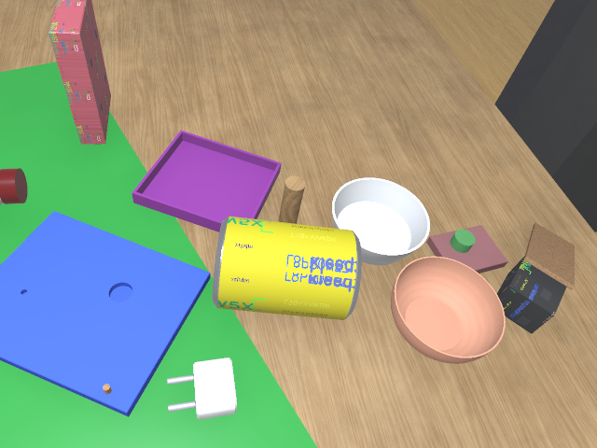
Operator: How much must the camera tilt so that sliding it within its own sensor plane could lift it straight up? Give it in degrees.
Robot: 50
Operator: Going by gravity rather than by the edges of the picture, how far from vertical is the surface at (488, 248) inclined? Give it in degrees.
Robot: 90
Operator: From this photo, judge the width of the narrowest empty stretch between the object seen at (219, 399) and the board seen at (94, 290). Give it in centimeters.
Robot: 1.3
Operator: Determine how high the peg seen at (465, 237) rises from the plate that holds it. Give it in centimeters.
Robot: 1.2
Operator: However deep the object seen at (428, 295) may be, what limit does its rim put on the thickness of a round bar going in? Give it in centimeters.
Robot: 9.1
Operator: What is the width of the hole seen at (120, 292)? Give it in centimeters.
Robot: 1.8
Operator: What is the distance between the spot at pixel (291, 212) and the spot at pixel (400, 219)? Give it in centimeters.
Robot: 12.9
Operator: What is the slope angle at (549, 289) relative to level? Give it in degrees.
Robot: 0
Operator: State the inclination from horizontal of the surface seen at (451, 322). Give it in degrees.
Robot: 0
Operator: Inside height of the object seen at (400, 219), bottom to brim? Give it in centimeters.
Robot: 2.5
